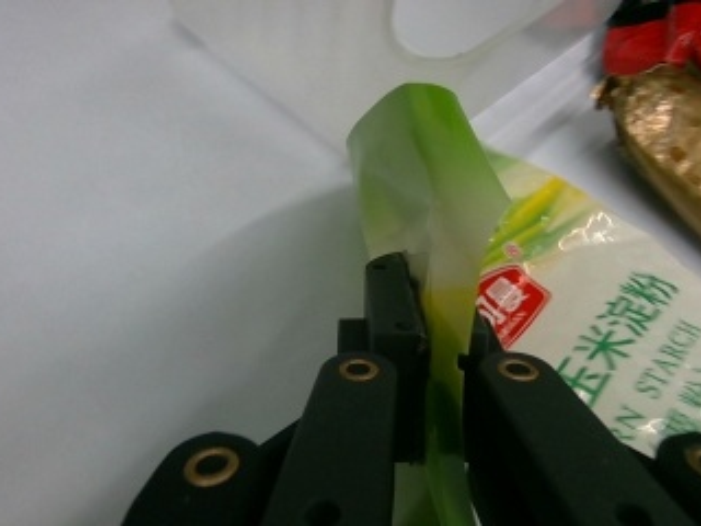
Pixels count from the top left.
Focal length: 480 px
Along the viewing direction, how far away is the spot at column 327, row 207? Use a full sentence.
In camera coordinates, the spot at column 327, row 207 has a depth of 16.4 centimetres.
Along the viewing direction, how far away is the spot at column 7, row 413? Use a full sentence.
In camera coordinates, the spot at column 7, row 413 has a depth of 11.3 centimetres.
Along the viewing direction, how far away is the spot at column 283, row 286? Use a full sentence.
In camera coordinates, the spot at column 283, row 286 has a depth of 14.4 centimetres.
